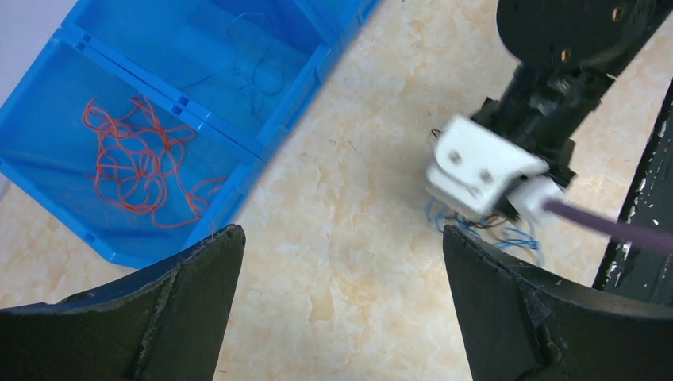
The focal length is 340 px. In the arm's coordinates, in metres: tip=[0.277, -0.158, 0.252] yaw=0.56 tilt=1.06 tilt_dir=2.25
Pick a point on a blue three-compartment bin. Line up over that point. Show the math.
Blue three-compartment bin: pixel (228, 61)
Where the gripper would land: (388, 245)
Gap right in the picture ≈ -0.198 m
Gap up in the picture ≈ 0.233 m
Picture right, in the arm's axes = (cos(yaw), sin(yaw)) = (cos(0.56), sin(0.56)) = (0.847, 0.531)
Picture up, in the arm's axes = (-sin(yaw), cos(yaw)) = (-0.531, 0.847)
Move = gap right * picture right + gap up * picture up = -0.198 * (0.847, 0.531) + 0.233 * (-0.531, 0.847) = (-0.291, 0.092) m
New position = tip + move = (0.277, -0.158) + (-0.291, 0.092) = (-0.014, -0.066) m
Length of the move = sqrt((-0.291)^2 + 0.092^2) = 0.305 m
Lined up before the move (within 0.02 m)? 0.305 >= 0.02, so no
